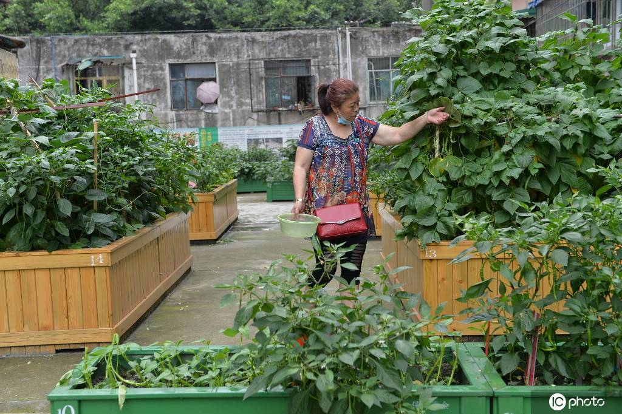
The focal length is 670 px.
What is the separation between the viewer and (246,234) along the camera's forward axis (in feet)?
35.7

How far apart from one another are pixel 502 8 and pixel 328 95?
4.80 ft

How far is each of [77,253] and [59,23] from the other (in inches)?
1243

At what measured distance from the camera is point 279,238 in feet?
33.2

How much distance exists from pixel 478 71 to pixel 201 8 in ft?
101

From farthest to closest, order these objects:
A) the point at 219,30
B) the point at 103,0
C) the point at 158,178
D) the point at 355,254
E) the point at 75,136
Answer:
the point at 103,0 > the point at 219,30 > the point at 158,178 > the point at 75,136 > the point at 355,254

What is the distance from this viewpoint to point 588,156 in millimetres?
4293

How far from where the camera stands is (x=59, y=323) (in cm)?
463

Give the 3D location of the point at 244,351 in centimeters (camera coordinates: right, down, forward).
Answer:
(-24, 52, 237)

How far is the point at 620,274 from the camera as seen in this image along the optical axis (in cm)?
229

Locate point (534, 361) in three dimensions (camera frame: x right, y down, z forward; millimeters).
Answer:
(845, 583, 2514)

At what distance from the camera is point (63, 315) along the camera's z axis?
15.2ft

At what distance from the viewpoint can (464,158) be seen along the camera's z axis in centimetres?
430

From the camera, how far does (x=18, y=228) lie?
178 inches

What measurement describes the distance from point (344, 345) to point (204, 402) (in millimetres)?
598

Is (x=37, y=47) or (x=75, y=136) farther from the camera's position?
(x=37, y=47)

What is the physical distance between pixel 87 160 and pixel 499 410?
3.32 m

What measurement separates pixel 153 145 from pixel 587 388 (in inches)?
184

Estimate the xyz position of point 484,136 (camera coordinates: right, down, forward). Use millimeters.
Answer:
(1114, -451, 4281)

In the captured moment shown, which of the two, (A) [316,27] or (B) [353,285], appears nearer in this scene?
(B) [353,285]

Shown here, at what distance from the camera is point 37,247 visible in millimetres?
4602

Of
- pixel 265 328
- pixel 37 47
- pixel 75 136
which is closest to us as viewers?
pixel 265 328

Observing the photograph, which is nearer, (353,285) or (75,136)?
(353,285)
